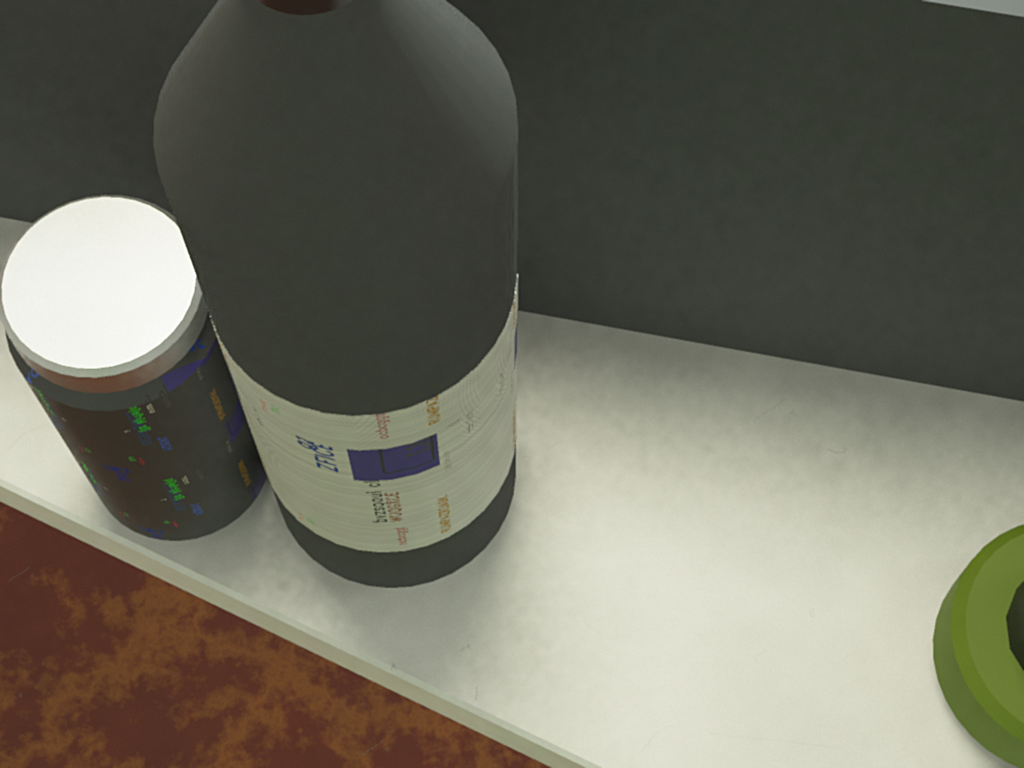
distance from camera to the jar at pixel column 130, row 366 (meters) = 0.486
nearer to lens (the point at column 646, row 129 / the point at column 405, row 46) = point at column 405, row 46
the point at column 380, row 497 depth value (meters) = 0.523
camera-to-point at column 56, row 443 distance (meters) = 0.629
